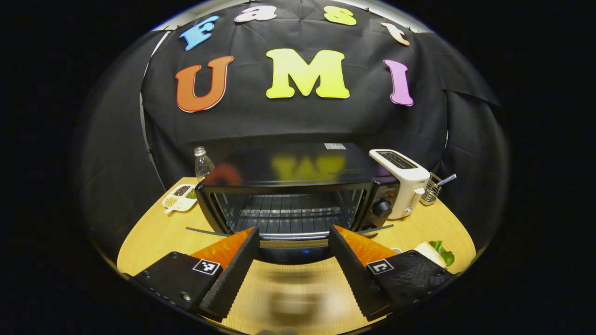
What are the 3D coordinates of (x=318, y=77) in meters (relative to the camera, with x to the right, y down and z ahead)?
(0.088, -0.420, 0.474)

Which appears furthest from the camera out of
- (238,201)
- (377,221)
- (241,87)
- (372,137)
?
(372,137)

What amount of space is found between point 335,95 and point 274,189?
0.518 m

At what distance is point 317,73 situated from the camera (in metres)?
0.467

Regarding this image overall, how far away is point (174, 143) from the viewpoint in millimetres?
508

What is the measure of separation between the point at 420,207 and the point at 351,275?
0.456 meters

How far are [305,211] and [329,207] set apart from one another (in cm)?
5.7

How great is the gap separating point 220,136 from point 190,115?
0.190m

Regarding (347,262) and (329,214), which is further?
(329,214)

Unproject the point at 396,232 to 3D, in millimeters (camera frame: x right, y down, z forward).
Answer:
(256, 179, 282)

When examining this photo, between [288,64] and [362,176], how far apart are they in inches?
21.78

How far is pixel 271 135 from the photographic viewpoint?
54.9cm

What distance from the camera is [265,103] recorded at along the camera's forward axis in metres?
0.502

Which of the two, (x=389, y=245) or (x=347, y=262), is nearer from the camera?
(x=347, y=262)

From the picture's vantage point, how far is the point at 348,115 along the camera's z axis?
0.537 meters

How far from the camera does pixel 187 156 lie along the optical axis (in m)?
0.547

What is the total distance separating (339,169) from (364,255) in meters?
0.157

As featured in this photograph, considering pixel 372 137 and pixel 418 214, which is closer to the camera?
pixel 418 214

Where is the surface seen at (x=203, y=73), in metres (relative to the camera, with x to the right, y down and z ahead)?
(-0.393, -0.465, 0.396)

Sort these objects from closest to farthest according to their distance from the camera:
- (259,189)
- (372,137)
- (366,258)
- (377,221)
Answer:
(366,258) < (259,189) < (377,221) < (372,137)

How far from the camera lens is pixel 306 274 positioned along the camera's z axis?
0.217 metres

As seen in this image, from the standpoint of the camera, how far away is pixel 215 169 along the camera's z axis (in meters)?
0.241

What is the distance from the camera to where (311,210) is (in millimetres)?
333
